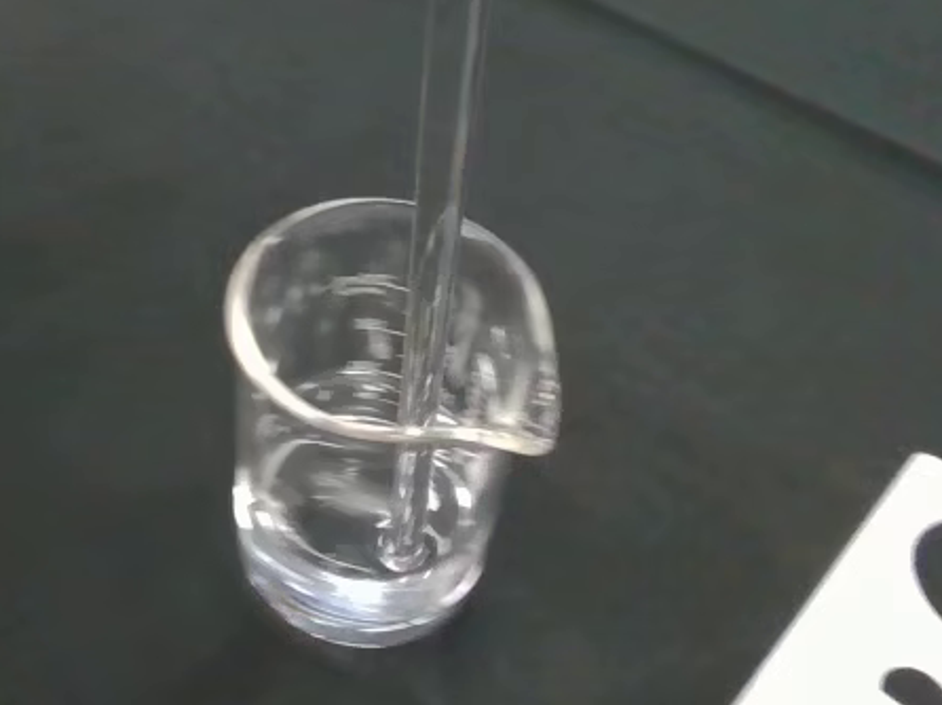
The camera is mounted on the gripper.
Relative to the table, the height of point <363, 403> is 30 millimeters.
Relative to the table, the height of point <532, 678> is 0 millimeters.
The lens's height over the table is 302 millimeters.
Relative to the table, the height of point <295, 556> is 36 millimeters.
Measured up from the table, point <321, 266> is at 82 millimeters.
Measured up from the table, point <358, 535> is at 52 millimeters.
